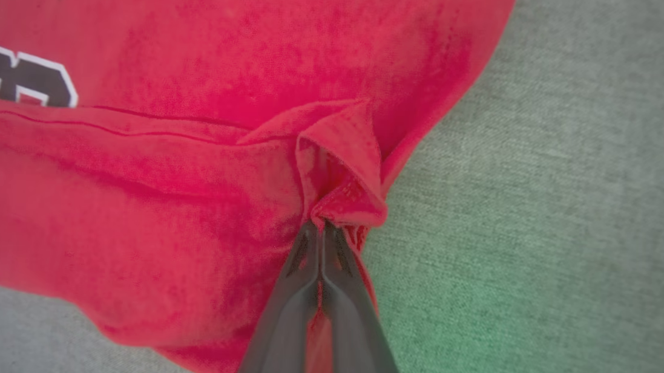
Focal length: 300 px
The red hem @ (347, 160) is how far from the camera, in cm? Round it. 8 cm
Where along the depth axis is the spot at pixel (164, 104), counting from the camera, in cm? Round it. 10 cm
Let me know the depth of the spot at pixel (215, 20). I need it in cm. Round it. 10 cm
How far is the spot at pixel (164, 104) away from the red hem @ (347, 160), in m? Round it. 0.07 m
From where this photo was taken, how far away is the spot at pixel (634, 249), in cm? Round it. 9 cm
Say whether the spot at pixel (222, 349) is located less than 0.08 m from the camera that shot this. no
